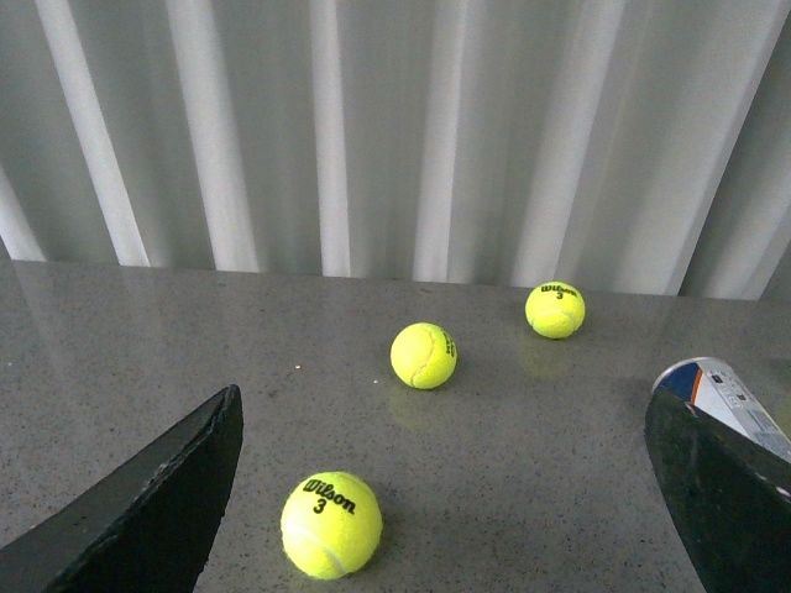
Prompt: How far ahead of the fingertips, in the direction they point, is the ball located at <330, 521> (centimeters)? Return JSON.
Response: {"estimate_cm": 12}

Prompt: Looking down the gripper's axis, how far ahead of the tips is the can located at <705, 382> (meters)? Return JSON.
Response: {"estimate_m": 0.24}

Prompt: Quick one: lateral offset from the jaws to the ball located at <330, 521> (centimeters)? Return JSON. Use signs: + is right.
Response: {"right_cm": -5}

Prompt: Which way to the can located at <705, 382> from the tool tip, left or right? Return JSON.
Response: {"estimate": "right"}

